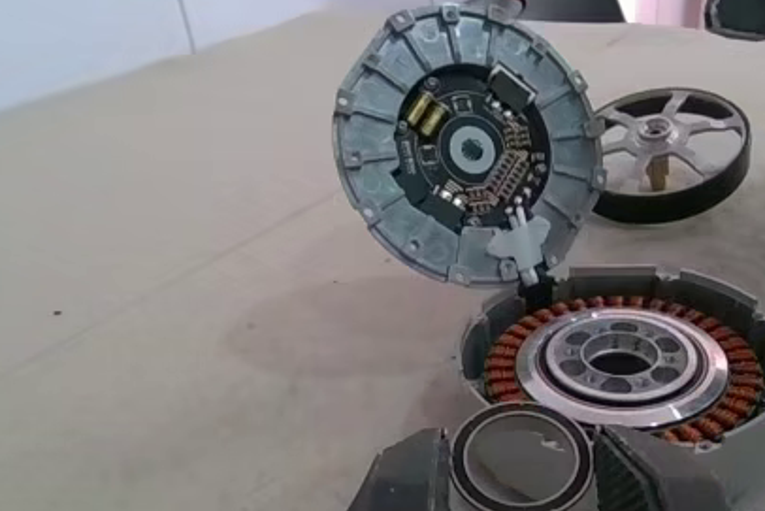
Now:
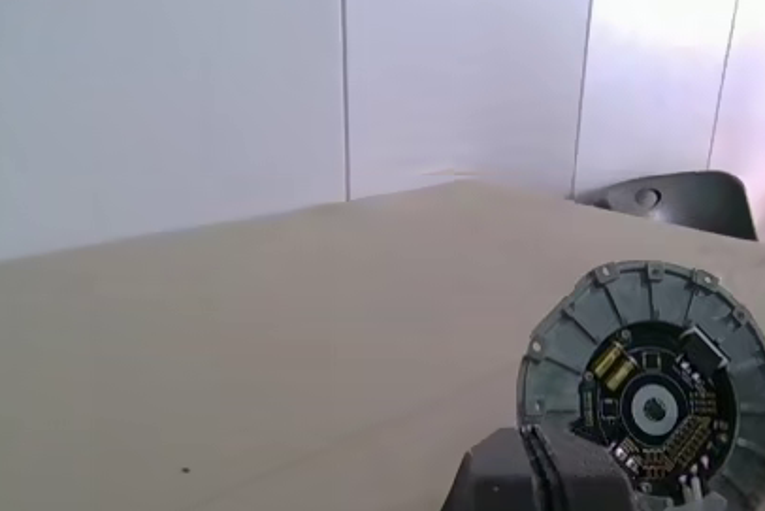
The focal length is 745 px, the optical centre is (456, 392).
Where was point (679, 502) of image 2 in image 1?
[506, 230]
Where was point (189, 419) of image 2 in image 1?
[61, 270]
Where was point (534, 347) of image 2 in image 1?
[341, 103]
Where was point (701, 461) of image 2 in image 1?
[524, 192]
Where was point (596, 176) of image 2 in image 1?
out of view
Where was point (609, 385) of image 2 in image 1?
[424, 131]
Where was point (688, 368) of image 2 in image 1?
[499, 107]
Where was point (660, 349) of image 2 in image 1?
[469, 92]
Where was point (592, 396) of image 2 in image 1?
[410, 145]
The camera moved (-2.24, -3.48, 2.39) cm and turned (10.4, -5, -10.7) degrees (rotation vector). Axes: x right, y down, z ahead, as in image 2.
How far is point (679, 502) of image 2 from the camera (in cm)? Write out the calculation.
In image 1: (506, 230)
Lens distortion: small
Without the rotation = (506, 230) rotated by (-10.4, 5, 10.7) degrees = (586, 384)
Shift in y = 384 − 502 = -118 px
Pixels from centre = 384 − 392 = -8 px
Depth = (focal length × move down − pixels from centre × move ahead) ÷ shift = (745 × (-3.48) − (-8) × 2.39) ÷ (-118) = (-2592.6 − (-19.12)) ÷ (-118) = -2573.48 ÷ (-118) = 21.8 cm
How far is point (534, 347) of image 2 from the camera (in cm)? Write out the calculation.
In image 1: (341, 103)
Lens distortion: small
Without the rotation = (341, 103) rotated by (-10.4, 5, 10.7) degrees = (451, 241)
Shift in y = 241 − 347 = -106 px
Pixels from centre = 241 − 392 = -151 px
Depth = (focal length × move down − pixels from centre × move ahead) ÷ shift = (745 × (-3.48) − (-151) × 2.39) ÷ (-106) = (-2592.6 − (-360.89)) ÷ (-106) = -2231.71 ÷ (-106) = 21.1 cm
